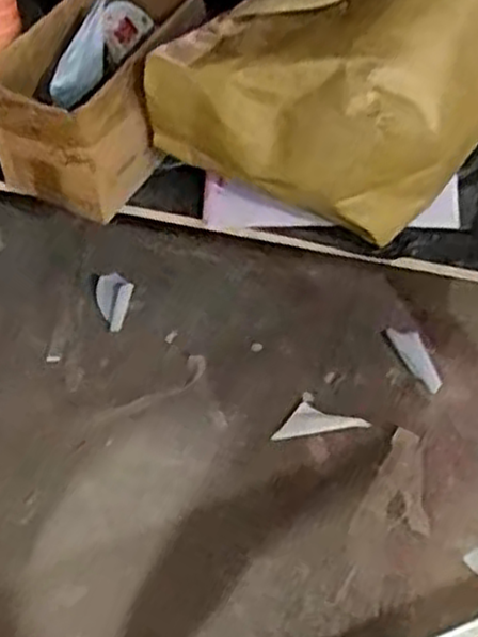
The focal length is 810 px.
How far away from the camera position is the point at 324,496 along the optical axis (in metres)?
1.020

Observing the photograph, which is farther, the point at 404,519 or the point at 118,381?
the point at 118,381

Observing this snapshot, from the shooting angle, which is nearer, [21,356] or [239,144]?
[239,144]

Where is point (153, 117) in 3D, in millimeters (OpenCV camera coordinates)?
(-98, -221, 937)

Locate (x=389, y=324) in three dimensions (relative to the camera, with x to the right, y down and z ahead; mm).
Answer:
(225, 14, 1256)

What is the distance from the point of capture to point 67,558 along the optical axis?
961 mm

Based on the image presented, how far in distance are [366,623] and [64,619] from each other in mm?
346

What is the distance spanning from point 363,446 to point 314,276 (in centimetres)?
36.4

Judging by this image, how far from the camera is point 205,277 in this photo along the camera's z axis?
51.04 inches

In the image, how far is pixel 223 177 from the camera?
0.976m

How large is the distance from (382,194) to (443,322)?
0.410 meters

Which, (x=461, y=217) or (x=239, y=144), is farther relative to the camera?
(x=461, y=217)

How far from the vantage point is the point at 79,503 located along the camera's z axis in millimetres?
1020

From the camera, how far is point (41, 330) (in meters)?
1.208

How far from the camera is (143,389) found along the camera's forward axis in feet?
3.750

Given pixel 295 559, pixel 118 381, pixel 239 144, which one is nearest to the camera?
pixel 239 144

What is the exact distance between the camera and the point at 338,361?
1183mm

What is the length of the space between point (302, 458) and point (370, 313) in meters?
0.302

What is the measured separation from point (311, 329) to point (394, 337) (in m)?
0.122

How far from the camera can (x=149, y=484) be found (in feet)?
3.436

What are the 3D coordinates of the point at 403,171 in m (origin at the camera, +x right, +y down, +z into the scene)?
(0.169, -0.150, 0.893)

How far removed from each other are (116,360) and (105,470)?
0.581 feet

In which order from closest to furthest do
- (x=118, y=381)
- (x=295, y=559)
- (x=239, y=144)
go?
(x=239, y=144) < (x=295, y=559) < (x=118, y=381)
